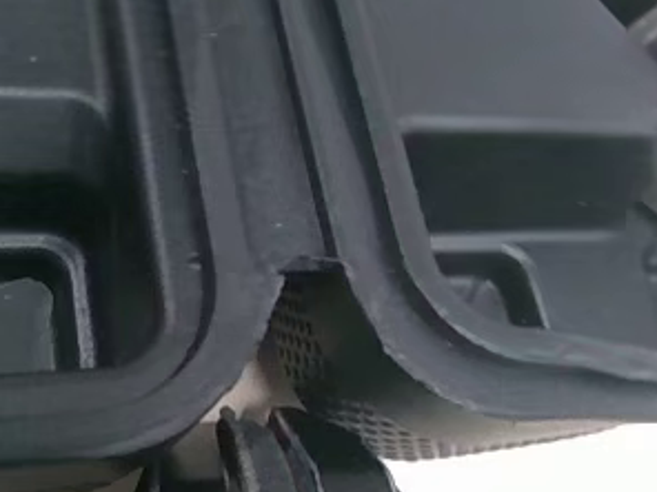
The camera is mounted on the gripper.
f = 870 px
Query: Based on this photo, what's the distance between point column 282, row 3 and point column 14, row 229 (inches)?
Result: 1.5 in.
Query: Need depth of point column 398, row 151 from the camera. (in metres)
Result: 0.090 m.
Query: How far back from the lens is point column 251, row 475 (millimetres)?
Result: 74 mm.
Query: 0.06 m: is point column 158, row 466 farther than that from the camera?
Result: Yes.
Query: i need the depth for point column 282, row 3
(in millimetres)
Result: 96 mm.
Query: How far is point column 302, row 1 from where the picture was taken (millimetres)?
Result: 97 mm.
